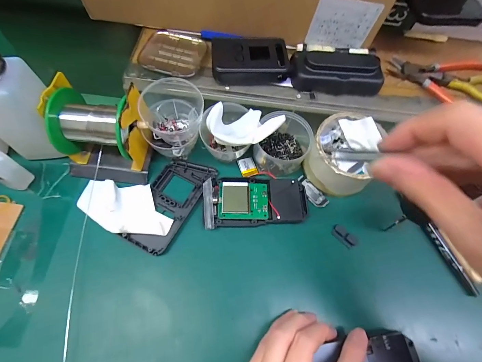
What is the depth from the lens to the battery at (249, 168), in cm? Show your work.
Edges: (244, 158), (251, 176)
True span across the view ≈ 2.4 cm
Span in the image = √((251 − 244)² + (176 − 158)²) = 19 px
Focal length ≈ 270 px
Distance from the camera = focal length × true span / span in the image = 270 × 2.4 / 19 = 34.1 cm
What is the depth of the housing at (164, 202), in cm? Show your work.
Edges: (195, 164), (138, 246)
True span across the view ≈ 11.3 cm
Span in the image = √((195 − 138)² + (246 − 164)²) = 100 px
Distance from the camera = focal length × true span / span in the image = 270 × 11.3 / 100 = 30.5 cm
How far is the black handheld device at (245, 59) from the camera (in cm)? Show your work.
Edges: (211, 62), (289, 63)
True span across the view ≈ 9.1 cm
Span in the image = √((289 − 211)² + (63 − 62)²) = 78 px
Distance from the camera = focal length × true span / span in the image = 270 × 9.1 / 78 = 31.5 cm
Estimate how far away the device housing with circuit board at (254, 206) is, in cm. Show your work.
Edges: (203, 204), (306, 201)
True span across the view ≈ 11.7 cm
Span in the image = √((306 − 203)² + (204 − 201)²) = 103 px
Distance from the camera = focal length × true span / span in the image = 270 × 11.7 / 103 = 30.7 cm
